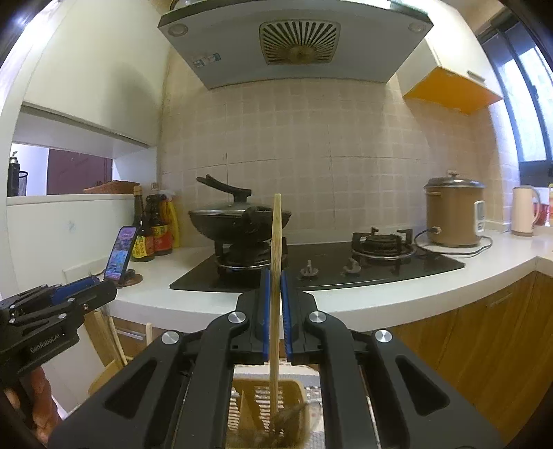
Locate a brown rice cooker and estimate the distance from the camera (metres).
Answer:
(452, 210), 0.548 metres

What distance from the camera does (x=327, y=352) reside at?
6.1 cm

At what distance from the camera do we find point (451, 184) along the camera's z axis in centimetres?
53.9

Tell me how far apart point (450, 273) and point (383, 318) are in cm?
23.4

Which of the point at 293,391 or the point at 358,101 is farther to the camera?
the point at 358,101

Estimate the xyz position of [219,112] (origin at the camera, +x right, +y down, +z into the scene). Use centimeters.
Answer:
(-26.1, -52.5, 87.2)

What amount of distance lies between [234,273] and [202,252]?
0.334 m

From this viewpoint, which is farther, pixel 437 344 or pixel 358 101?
pixel 358 101

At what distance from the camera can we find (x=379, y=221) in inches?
34.66

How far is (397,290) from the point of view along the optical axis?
13.66 inches

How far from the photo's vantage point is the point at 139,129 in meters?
0.730

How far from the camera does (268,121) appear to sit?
864 millimetres

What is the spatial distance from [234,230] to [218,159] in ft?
1.683

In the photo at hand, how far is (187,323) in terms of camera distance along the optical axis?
0.332m

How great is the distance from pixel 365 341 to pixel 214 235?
54.1 centimetres

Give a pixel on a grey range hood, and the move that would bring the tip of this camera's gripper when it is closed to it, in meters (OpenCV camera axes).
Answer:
(293, 45), offset (0.068, -0.712, 0.454)

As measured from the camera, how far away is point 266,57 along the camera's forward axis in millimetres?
701

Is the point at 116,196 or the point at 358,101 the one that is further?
the point at 358,101

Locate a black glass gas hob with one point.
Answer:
(345, 267)

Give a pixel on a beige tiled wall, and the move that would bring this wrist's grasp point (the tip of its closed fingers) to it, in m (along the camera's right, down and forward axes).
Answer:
(345,155), offset (0.306, -0.340, 0.730)

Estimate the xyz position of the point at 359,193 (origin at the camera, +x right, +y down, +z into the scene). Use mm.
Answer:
(368, -136, 874)

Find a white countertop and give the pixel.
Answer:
(397, 297)
